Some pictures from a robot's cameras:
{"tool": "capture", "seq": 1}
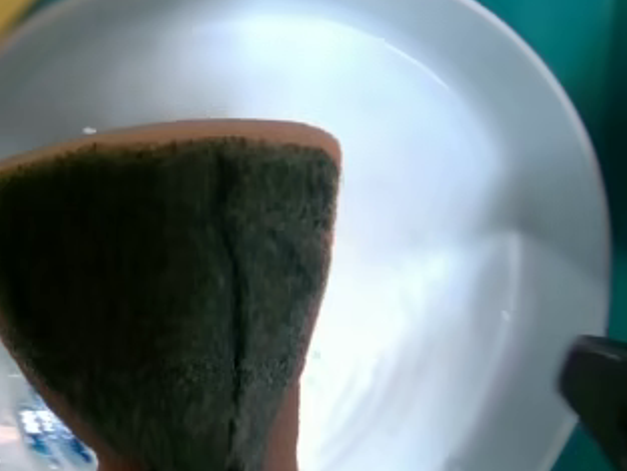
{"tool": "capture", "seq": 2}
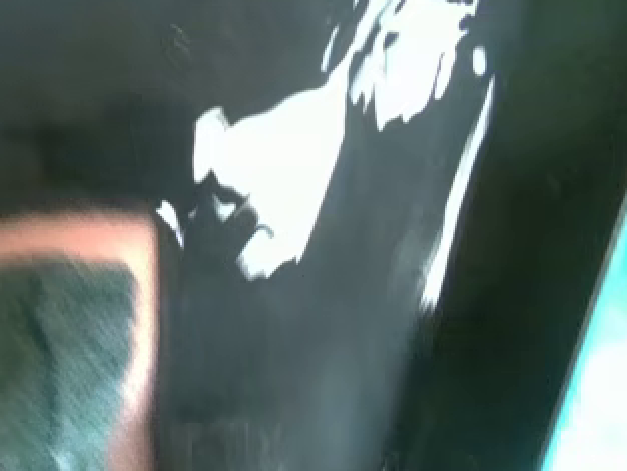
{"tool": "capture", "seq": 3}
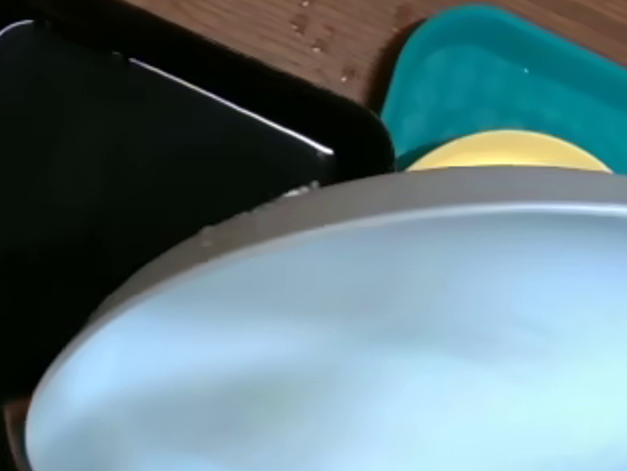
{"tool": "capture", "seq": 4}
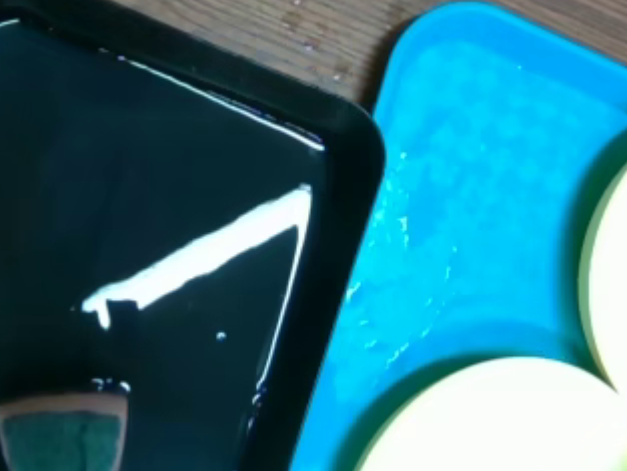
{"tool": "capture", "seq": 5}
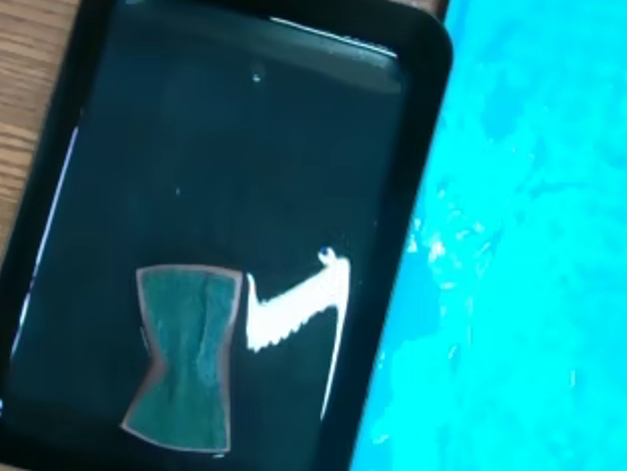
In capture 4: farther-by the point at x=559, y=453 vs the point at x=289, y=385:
0.069 metres
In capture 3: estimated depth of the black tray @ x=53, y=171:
0.270 metres
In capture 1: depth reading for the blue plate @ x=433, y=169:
0.168 metres
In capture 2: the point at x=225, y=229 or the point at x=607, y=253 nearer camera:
the point at x=607, y=253
